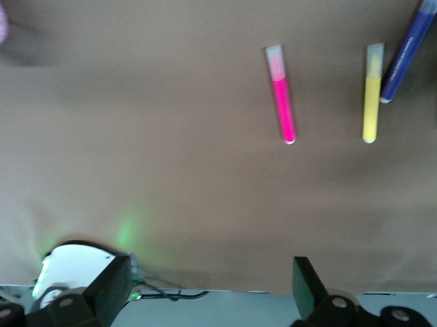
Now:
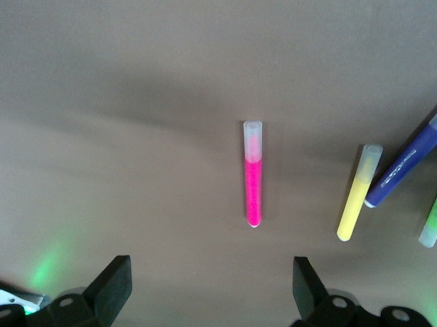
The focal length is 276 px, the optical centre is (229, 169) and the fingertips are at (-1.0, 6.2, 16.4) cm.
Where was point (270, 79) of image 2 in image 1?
[280, 6]
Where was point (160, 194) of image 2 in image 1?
[210, 131]
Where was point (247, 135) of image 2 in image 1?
[270, 58]
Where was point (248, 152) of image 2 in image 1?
[274, 73]
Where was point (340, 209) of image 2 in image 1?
[360, 111]
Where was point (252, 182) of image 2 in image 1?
[282, 100]
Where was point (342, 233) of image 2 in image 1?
[367, 135]
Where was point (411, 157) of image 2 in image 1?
[409, 45]
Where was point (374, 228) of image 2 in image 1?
[396, 123]
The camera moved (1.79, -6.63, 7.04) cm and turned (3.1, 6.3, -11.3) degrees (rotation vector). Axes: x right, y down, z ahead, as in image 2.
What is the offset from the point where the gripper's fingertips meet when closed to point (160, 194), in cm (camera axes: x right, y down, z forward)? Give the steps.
Match in image 1: (210, 131)
Lens distortion: small
Corrected for the turn = (210, 131) rotated by (-3.1, -6.3, 11.3) degrees = (186, 140)
Shift in y = 140 - 194 = -54 px
Pixels from centre = 140 - 169 = -29 px
Depth = (focal length * move down - pixels from centre * move ahead) / shift = (276 * (-6.63) - (-29) * 7.04) / (-54) = (-1829.88 - (-204.16)) / (-54) = -1625.72 / (-54) = 30.1 cm
Right of the camera = (x - centre x) * depth / focal length = (160 - 229) * 30.1 / 276 = -7.5 cm
Down from the camera = (y - centre y) * depth / focal length = (194 - 169) * 30.1 / 276 = 2.7 cm
Offset = (right, down, depth) - fingertips = (-7.5, 2.7, 30.1) - (-1.0, 6.2, 16.4) = (-6.5, -3.5, 13.7) cm
If I closed now, would that point be between the fingertips? no
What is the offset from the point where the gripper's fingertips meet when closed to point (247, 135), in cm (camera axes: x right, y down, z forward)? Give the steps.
Match in image 1: (270, 58)
Lens distortion: small
Corrected for the turn = (270, 58) rotated by (-3.1, -6.3, 11.3) degrees = (258, 83)
Shift in y = 83 - 135 = -52 px
Pixels from centre = 83 - 169 = -86 px
Depth = (focal length * move down - pixels from centre * move ahead) / shift = (276 * (-6.63) - (-86) * 7.04) / (-52) = (-1829.88 - (-605.44)) / (-52) = -1224.44 / (-52) = 23.5 cm
Right of the camera = (x - centre x) * depth / focal length = (247 - 229) * 23.5 / 276 = 1.5 cm
Down from the camera = (y - centre y) * depth / focal length = (135 - 169) * 23.5 / 276 = -2.9 cm
Offset = (right, down, depth) - fingertips = (1.5, -2.9, 23.5) - (-1.0, 6.2, 16.4) = (2.5, -9.1, 7.1) cm
If I closed now, would that point be between the fingertips? no
